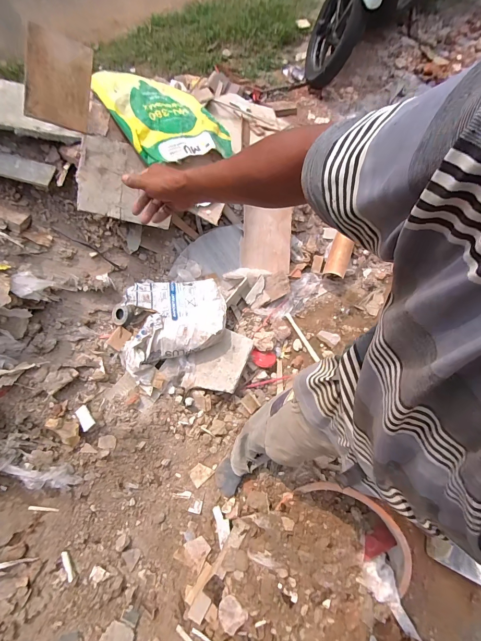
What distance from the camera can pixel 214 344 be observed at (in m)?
1.178

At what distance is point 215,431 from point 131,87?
4.053ft

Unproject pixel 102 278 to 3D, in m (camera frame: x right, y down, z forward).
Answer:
(-0.504, -0.155, 1.127)

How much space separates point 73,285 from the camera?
1080mm

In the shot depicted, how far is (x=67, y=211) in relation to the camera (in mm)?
1053

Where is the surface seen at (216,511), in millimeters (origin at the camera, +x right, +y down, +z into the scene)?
(-83, 656, 1060)

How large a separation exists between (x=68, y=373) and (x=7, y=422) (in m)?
0.207

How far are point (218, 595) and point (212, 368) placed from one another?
0.718 m

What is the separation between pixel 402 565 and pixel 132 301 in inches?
47.69

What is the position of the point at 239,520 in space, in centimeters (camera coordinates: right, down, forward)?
(-0.3, 68.2, 104.9)

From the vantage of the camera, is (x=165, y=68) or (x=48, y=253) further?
(x=165, y=68)

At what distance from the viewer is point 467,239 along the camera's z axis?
0.597 ft

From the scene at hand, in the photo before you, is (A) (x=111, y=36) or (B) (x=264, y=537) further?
(A) (x=111, y=36)

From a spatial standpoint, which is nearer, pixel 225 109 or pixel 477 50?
pixel 225 109

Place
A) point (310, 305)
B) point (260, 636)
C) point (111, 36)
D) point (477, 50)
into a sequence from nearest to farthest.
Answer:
point (260, 636) → point (310, 305) → point (477, 50) → point (111, 36)

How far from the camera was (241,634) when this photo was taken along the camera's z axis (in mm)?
941

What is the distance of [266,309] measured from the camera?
133.9cm

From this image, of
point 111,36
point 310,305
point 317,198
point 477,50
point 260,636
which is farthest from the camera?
point 111,36

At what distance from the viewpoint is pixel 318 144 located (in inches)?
11.95

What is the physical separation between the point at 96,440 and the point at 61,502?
207mm

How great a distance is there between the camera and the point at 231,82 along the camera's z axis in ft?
5.284

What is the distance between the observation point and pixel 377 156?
0.226 meters

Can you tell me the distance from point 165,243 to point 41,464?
851 millimetres
